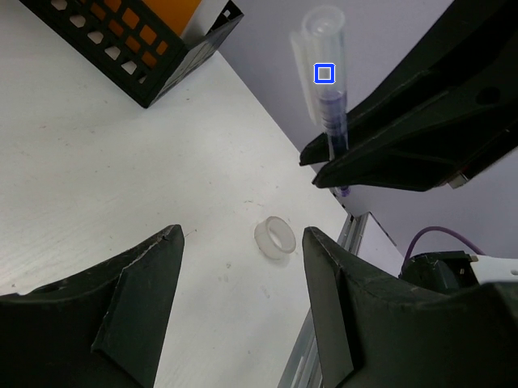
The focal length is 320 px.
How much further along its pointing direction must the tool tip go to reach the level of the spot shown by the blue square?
10 mm

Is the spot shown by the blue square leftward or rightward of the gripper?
Right

